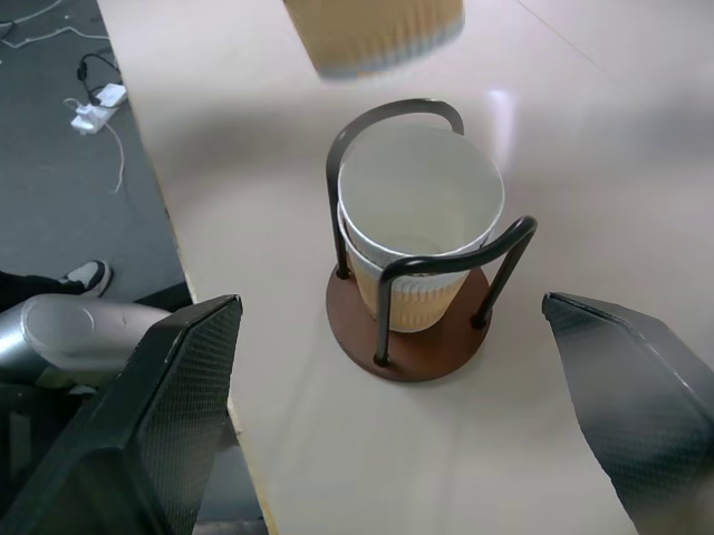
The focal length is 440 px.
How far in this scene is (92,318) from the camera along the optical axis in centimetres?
42.3

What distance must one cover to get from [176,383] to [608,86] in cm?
44.5

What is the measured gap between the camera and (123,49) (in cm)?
43.0

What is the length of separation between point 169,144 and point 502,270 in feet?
0.953

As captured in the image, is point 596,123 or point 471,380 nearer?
point 471,380

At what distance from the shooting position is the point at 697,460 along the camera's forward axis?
64 mm

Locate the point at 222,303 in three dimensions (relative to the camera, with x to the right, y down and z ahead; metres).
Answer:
(-0.027, 0.007, 0.093)

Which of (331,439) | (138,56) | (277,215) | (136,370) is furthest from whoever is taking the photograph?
(138,56)

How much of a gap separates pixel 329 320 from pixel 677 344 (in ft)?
0.705

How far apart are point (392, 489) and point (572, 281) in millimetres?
175

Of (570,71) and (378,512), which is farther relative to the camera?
(570,71)

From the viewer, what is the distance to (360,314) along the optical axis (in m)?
0.275

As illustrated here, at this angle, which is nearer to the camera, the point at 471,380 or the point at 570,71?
the point at 471,380

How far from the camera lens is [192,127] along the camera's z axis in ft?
1.222

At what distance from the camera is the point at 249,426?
0.251 meters

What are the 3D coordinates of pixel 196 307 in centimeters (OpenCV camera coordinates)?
(-3.2, 0.8, 9.1)

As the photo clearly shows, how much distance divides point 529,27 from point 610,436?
46.3 cm

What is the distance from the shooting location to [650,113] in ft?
1.203

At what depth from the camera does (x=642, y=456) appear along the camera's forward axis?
0.229 ft

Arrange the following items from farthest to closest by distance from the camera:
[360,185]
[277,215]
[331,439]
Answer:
[277,215] → [331,439] → [360,185]

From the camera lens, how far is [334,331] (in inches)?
10.65

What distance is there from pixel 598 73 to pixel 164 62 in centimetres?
40.4

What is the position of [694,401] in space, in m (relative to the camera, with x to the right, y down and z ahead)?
(0.049, 0.019, 0.062)
